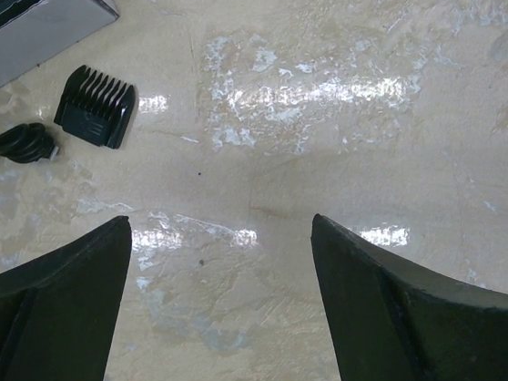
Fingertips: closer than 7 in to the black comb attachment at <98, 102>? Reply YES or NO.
YES
